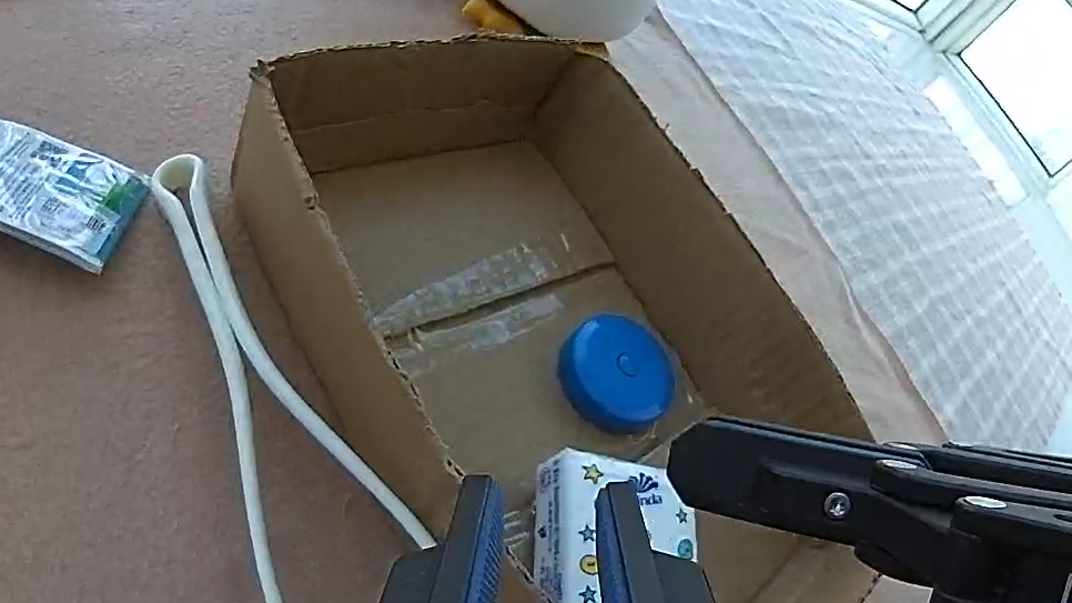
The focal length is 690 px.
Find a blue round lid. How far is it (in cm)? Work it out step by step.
Location: (616, 370)
Edge pixels: (571, 332), (663, 417)
Size in the image = sqrt((663 - 571)^2 + (417 - 332)^2) = 125 px
Physical size: about 5.1 cm
Distance = focal length * physical size / size in the image = 690 * 5.1 / 125 = 28.2 cm
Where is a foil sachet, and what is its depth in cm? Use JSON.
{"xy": [9, 182], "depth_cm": 18.2}
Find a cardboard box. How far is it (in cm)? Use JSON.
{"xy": [281, 182], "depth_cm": 19.6}
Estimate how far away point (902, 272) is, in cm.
51.6
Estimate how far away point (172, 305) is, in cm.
21.2
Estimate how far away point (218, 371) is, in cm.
21.0
